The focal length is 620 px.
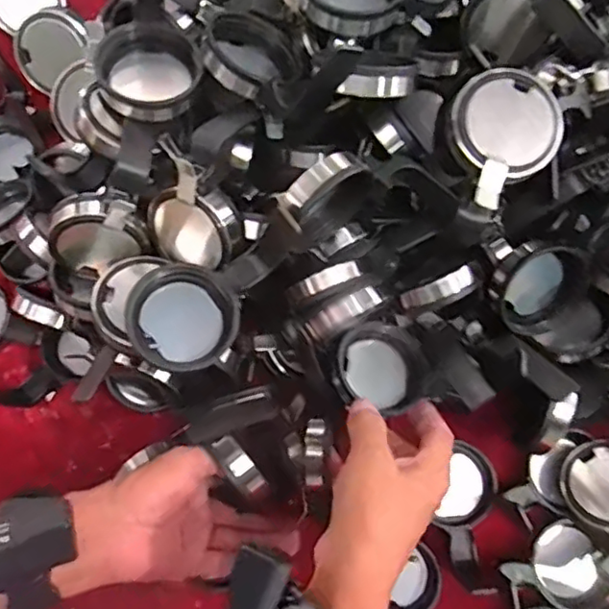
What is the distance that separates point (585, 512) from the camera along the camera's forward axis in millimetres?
488

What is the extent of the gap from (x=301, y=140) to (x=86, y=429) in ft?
1.046

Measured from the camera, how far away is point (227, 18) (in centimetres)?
44.0

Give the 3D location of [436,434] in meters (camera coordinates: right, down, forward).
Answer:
(0.091, 0.090, 0.425)

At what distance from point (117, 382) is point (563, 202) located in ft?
1.251

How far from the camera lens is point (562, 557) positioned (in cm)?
53.3

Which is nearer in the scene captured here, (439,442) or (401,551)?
(401,551)

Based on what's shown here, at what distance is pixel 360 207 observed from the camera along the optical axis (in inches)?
16.89

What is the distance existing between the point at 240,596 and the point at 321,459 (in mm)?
146

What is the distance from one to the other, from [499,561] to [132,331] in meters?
0.342

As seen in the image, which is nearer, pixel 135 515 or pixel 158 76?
pixel 135 515

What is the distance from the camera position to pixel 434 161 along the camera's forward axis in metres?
0.427

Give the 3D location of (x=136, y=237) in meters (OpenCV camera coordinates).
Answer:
(-0.120, -0.048, 0.440)

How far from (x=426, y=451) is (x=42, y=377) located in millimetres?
337

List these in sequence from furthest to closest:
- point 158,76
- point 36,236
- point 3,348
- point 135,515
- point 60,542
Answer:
point 3,348, point 36,236, point 158,76, point 135,515, point 60,542

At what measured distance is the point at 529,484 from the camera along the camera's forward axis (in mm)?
515

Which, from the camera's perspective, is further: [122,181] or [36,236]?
[36,236]

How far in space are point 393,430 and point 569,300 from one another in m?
0.170

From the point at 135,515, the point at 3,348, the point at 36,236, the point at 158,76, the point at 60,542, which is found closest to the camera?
the point at 60,542

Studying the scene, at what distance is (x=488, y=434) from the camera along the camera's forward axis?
0.529 m

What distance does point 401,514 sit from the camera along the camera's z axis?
1.180 ft

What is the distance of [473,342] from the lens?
484mm

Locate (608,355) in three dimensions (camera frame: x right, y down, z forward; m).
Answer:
(0.233, 0.039, 0.471)
